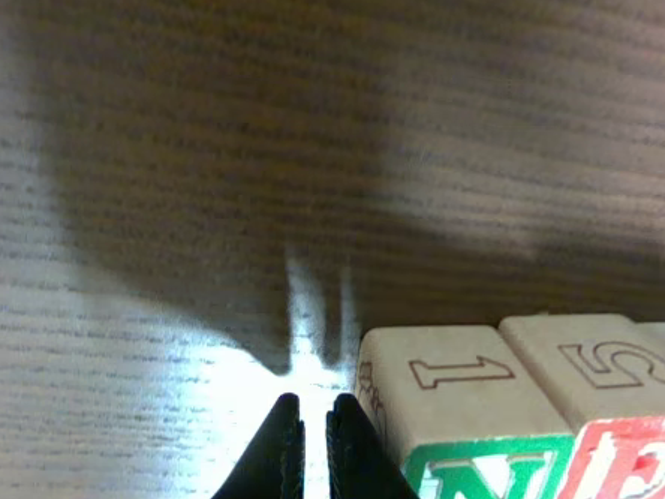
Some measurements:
Give the range difference of the spot at pixel (x=246, y=429) relative to the spot at pixel (x=89, y=261). Give it in inches. 0.9
Estimate the camera's range to the spot at pixel (x=125, y=35). Give it in inches. 2.8
Checking: how far is the spot at pixel (x=232, y=345) from my camera right now in inches? 3.8
Please report the distance between the lens and the spot at pixel (x=129, y=170). Give it in inches. 3.1
please estimate depth for the spot at pixel (x=199, y=277)
Give it in inches. 3.5
